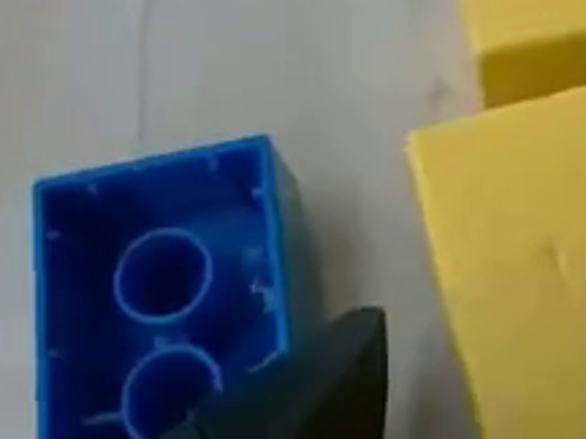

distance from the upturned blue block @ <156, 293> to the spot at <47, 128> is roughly 4.6cm
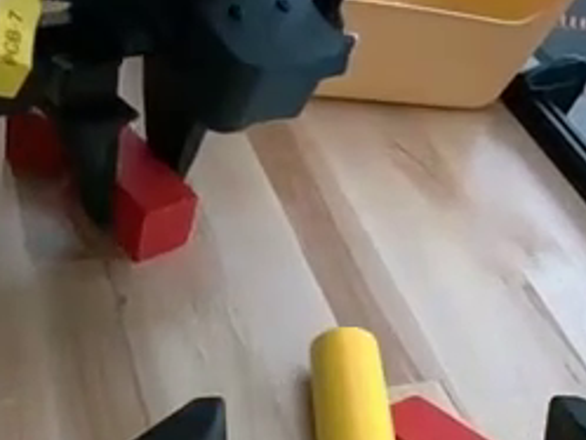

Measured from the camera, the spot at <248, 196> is 40.7cm away.
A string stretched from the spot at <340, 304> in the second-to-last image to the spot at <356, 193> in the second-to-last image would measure 1.8cm.
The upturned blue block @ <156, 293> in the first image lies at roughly 12.6cm from the camera.
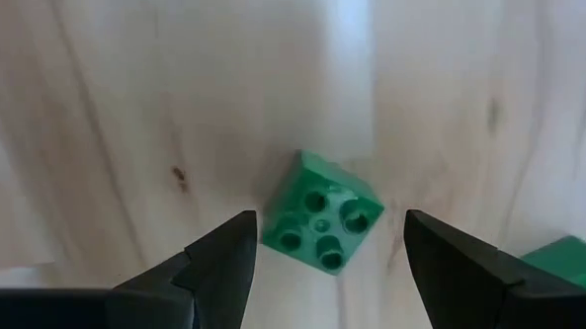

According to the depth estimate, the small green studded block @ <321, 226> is 11.0cm from the camera.
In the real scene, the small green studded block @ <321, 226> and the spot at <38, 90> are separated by 10.9cm, point to point.
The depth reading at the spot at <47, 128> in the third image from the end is 15.8cm.
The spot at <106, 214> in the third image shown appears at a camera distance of 12.8cm.
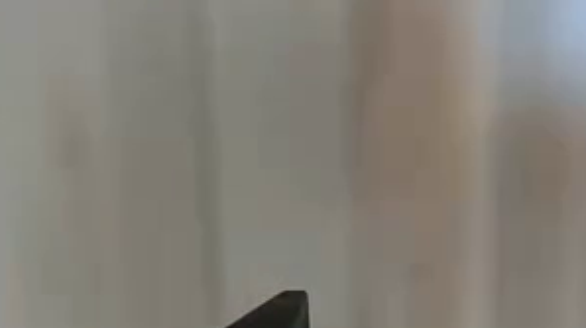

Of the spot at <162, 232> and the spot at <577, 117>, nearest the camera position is the spot at <577, 117>.
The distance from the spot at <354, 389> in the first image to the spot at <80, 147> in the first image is 8.0cm.
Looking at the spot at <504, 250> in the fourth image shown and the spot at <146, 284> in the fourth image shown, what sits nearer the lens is the spot at <504, 250> in the fourth image shown.
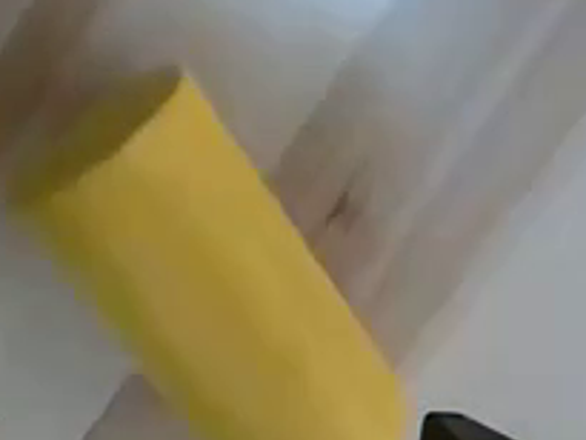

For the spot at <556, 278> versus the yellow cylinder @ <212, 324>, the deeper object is the spot at <556, 278>.
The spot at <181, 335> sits 12.0cm from the camera.
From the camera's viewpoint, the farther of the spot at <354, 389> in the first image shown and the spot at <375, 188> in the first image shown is the spot at <375, 188> in the first image shown.
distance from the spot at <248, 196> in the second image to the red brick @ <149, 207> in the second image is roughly 8.6cm
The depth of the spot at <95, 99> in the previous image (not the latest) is 21.8cm.
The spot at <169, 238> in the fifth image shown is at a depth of 11.5cm.
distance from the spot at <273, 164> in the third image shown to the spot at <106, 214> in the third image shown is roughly 7.0cm
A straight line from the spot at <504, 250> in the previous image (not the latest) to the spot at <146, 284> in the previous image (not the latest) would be 12.1cm long.
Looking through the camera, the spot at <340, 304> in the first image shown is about 13.4cm away.
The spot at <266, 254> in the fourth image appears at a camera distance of 21.3cm.
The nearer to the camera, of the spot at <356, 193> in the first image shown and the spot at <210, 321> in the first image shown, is the spot at <210, 321> in the first image shown.
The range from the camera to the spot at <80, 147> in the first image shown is 15.5cm.
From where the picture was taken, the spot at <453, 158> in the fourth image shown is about 19.3cm away.
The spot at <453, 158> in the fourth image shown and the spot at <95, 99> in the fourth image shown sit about 11.6cm from each other.
